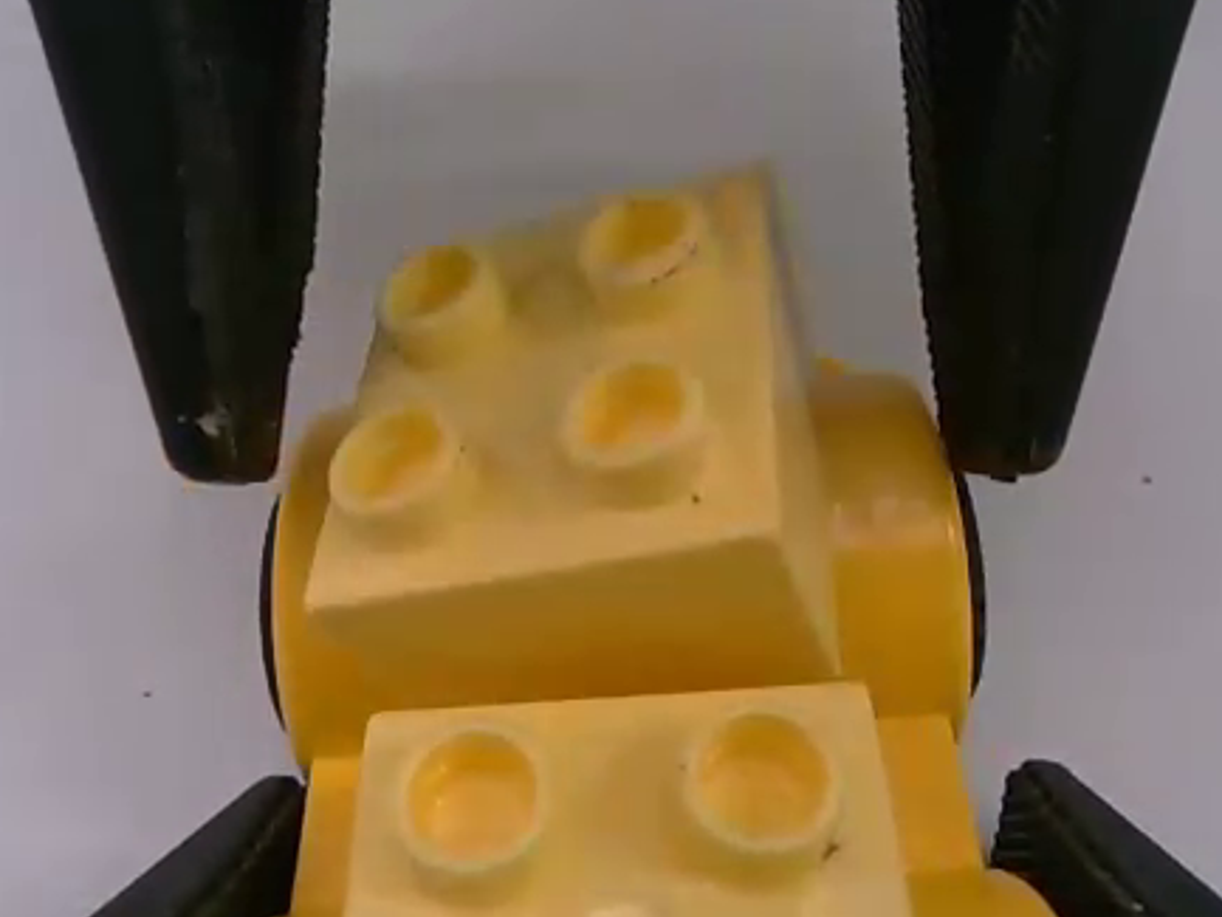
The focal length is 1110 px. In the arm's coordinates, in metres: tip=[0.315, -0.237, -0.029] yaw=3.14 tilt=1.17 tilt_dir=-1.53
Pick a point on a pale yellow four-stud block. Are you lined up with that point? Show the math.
Pale yellow four-stud block: at (616, 881)
Going straight down, the gripper lands at: (659, 836)
Gap right in the picture ~ 0.001 m
Gap up in the picture ~ -0.015 m
Picture right, in the arm's axes = (cos(yaw), sin(yaw)) = (cos(3.14), sin(3.14)) = (-1.000, 0.002)
Picture up, in the arm's axes = (-sin(yaw), cos(yaw)) = (-0.002, -1.000)
Move = gap right * picture right + gap up * picture up = 0.001 * (-1.000, 0.002) + (-0.015) * (-0.002, -1.000) = (-0.001, 0.015) m
Target = tip + move = (0.315, -0.237) + (-0.001, 0.015) = (0.314, -0.222) m
Distance to move = sqrt((-0.001)**2 + 0.015**2) = 0.015 m
Lined up (within 0.02 m)? 0.015 < 0.02, so yes
